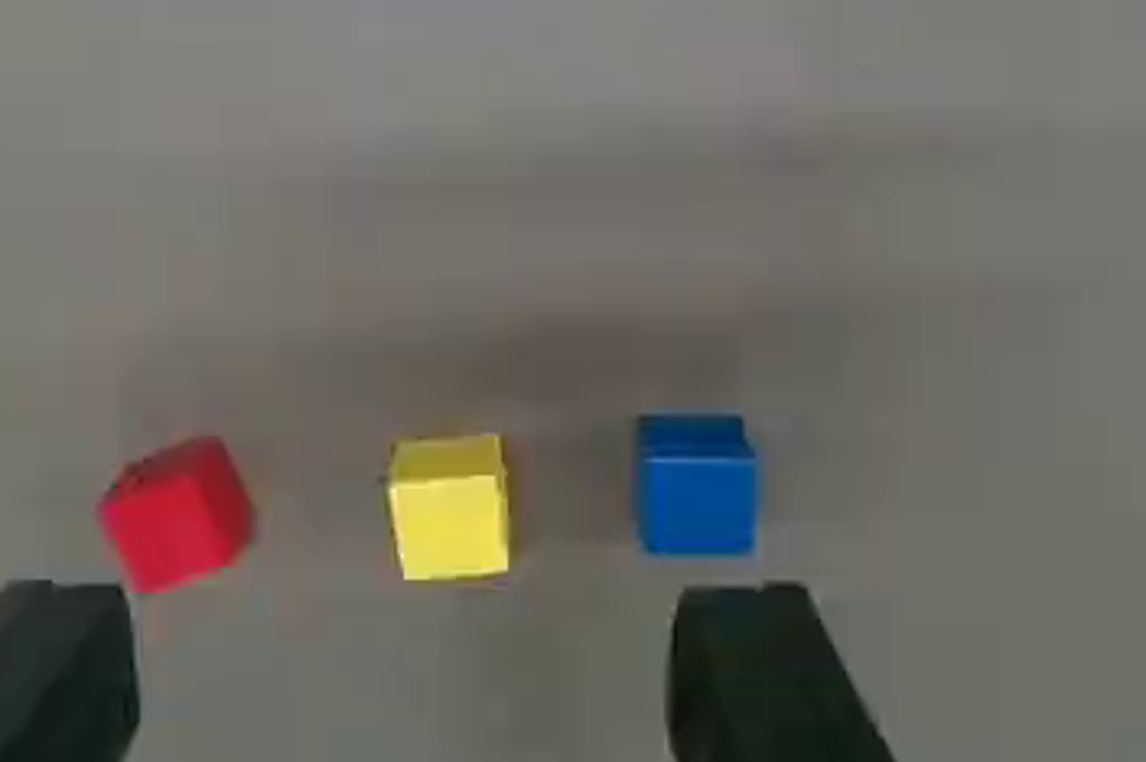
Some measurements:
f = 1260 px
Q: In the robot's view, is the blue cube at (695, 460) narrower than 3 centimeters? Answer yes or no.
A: No.
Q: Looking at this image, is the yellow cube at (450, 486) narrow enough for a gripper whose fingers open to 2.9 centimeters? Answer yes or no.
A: No.
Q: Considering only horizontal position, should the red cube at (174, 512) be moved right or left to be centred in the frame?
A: Right.
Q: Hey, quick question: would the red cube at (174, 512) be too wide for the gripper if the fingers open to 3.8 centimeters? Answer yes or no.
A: Yes.
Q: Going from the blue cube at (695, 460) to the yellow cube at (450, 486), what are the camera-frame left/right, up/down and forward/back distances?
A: 10.7 centimeters left, 1.3 centimeters down, 0.5 centimeters forward.
